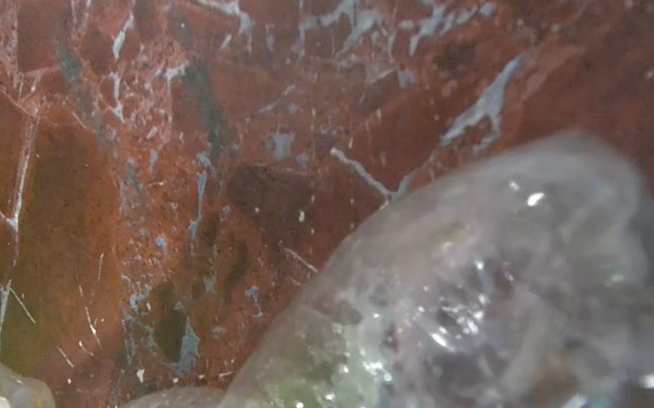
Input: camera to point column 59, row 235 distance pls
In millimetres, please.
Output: Its depth is about 173 millimetres.
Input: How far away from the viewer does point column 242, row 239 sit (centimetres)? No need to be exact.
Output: Depth: 14 centimetres.
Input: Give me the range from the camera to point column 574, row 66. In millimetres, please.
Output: Point column 574, row 66 sits about 105 millimetres away.
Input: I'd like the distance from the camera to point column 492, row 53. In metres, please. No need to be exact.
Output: Roughly 0.11 metres.
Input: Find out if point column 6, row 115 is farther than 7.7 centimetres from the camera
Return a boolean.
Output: True
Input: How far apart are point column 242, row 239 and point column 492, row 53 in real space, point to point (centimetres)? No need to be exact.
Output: Just about 8 centimetres.
